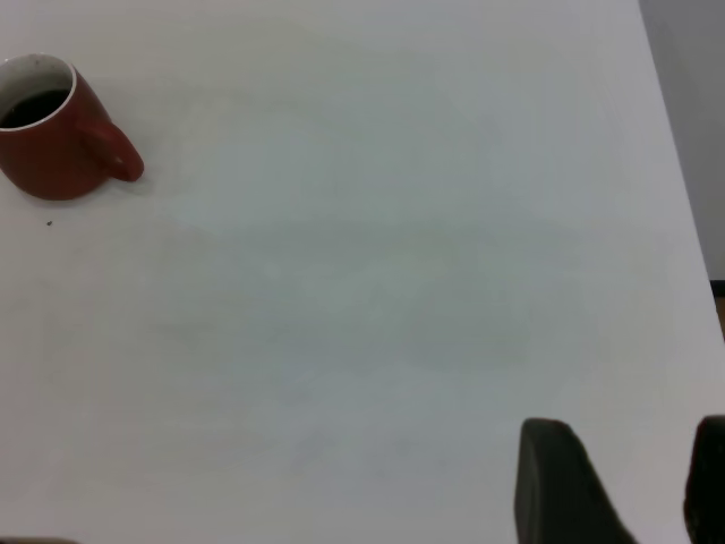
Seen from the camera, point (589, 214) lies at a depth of 57 cm.
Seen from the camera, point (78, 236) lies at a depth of 56 cm.
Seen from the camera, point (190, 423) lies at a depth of 49 cm.
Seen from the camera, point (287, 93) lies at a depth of 64 cm.
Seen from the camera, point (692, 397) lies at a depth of 49 cm.
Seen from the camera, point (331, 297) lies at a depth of 53 cm.
